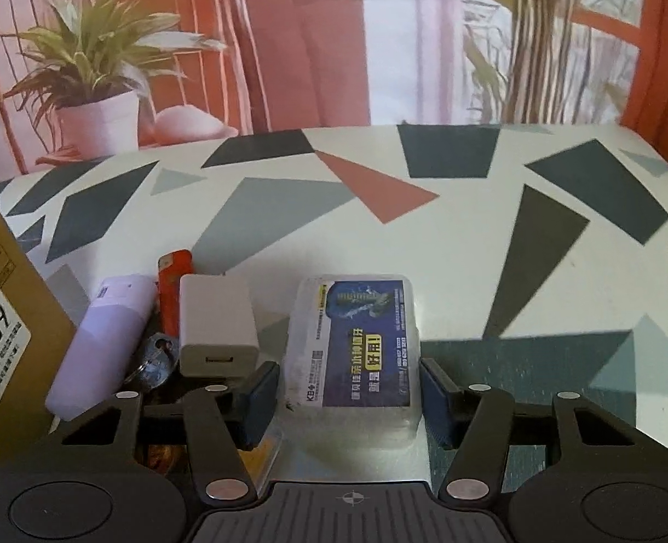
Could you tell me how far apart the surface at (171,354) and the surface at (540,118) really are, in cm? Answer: Somewhere around 41.9 cm.
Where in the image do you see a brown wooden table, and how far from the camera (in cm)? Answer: There isn't a brown wooden table in this view.
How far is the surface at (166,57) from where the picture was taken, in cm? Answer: Close to 37.8 cm.
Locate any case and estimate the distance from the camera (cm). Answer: (353,348), 14.0 cm
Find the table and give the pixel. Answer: (558,285)
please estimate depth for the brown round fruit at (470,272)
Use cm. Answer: I can't tell, because I don't see any brown round fruit.
